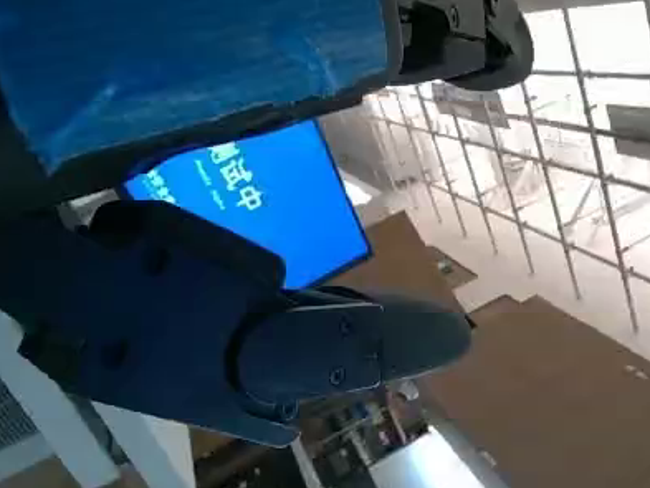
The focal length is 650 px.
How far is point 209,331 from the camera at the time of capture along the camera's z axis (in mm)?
95

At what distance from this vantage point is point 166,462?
1.081 meters

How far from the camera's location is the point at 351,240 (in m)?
1.295

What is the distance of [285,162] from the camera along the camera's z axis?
1.201 metres

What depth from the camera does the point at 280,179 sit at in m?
1.204

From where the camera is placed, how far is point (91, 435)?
1.035 m

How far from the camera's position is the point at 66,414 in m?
1.009

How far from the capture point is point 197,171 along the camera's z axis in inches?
44.95

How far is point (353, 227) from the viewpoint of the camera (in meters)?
1.287
